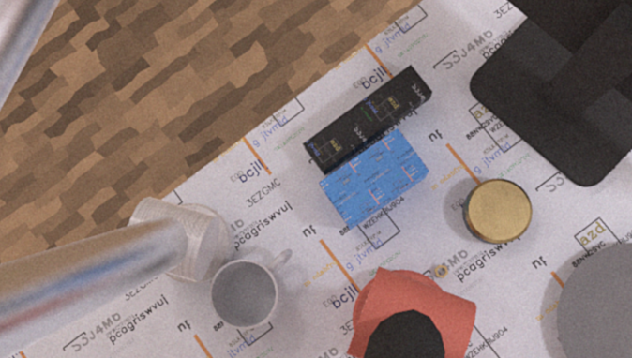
Pick the nearer of pixel x=265, y=19 and the box at x=368, y=120.
Answer:
the box at x=368, y=120
Need the closer of the can at x=497, y=211 and the monitor at x=594, y=67 to the camera.
Answer:
the monitor
What's the distance between the box at x=368, y=120 and the can at x=497, y=211?
Answer:
20.6 cm
